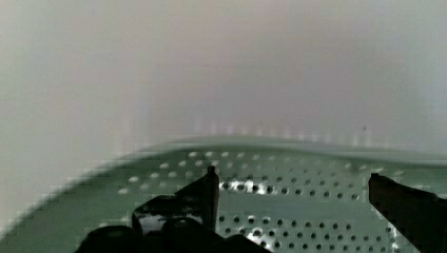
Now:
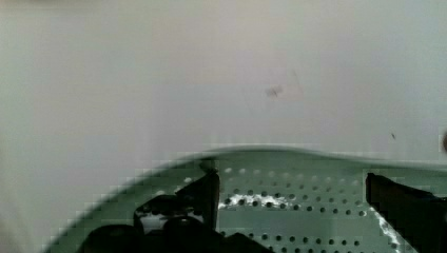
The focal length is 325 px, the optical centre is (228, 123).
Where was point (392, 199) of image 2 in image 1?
on the gripper
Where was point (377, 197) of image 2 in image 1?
on the gripper
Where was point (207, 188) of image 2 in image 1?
on the gripper
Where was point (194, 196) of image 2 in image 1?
on the gripper
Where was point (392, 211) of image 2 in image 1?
on the gripper
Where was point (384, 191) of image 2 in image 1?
on the gripper
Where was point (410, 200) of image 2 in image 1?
on the gripper
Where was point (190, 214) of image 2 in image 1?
on the gripper
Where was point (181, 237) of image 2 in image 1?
on the gripper
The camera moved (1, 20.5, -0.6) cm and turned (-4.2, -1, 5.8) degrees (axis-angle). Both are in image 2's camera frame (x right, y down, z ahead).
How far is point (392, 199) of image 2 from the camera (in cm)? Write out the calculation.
In image 1: it moves with the camera, so can't triangulate
Depth ~ 14.9 cm
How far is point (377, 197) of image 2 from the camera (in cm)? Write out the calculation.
In image 1: it moves with the camera, so can't triangulate
Depth ~ 15.9 cm
